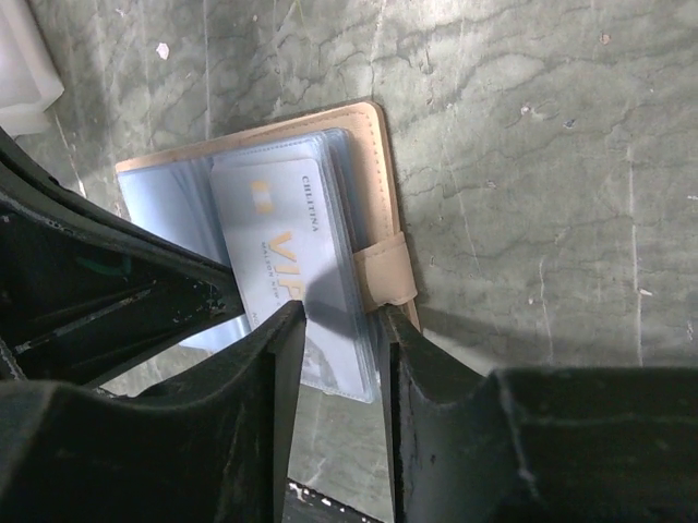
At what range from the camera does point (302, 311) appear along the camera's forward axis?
14.5cm

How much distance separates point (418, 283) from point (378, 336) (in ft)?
0.072

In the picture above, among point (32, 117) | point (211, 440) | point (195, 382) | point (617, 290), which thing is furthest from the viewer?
point (32, 117)

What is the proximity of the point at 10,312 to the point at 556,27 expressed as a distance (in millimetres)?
170

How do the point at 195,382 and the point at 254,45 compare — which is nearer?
the point at 195,382

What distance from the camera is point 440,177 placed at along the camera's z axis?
0.418ft

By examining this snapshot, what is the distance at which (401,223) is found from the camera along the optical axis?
0.462ft

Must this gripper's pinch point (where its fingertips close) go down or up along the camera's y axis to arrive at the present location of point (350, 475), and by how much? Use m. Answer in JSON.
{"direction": "down", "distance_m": 0.088}

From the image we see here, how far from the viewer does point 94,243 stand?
0.134 meters

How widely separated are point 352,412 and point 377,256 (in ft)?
0.280

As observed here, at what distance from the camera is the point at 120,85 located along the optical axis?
201 mm

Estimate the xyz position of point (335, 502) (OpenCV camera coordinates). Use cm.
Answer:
(-1.1, 12.8, 22.2)

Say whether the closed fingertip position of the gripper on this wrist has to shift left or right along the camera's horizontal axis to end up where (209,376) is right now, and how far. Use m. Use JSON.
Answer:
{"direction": "left", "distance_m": 0.025}

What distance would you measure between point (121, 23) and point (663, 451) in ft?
0.755

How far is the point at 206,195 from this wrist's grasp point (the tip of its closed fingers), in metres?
0.080

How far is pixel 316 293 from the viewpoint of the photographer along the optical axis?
14.8cm

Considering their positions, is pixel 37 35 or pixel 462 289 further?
pixel 37 35

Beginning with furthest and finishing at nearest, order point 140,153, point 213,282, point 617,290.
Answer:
1. point 140,153
2. point 213,282
3. point 617,290

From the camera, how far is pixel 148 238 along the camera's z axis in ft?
0.507

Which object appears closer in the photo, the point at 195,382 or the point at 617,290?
the point at 195,382

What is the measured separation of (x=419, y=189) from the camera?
0.435ft

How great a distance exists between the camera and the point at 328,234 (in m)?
0.135

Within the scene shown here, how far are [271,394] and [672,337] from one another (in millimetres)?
100

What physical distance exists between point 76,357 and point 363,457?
0.408ft

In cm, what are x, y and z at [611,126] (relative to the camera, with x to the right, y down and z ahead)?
(5.9, -3.1, 9.9)

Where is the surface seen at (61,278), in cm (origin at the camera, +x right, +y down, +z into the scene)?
(-9.4, 0.6, 13.5)

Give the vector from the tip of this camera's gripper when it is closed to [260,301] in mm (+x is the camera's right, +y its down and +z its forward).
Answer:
(-35, 0, 20)
